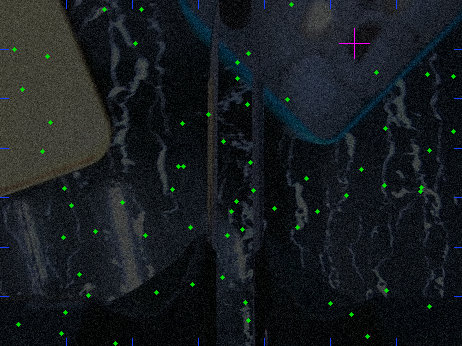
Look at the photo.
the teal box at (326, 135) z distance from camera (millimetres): 305
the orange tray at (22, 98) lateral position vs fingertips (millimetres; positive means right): -217
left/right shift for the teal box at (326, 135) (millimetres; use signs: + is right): +86
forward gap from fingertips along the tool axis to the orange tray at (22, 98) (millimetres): 206
